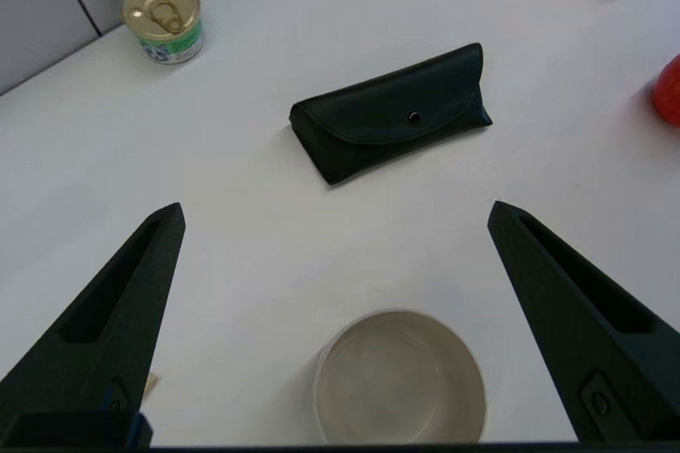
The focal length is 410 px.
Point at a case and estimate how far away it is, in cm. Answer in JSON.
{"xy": [390, 114], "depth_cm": 32.8}
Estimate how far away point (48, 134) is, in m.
0.342
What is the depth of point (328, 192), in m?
0.346
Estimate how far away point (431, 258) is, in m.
0.337
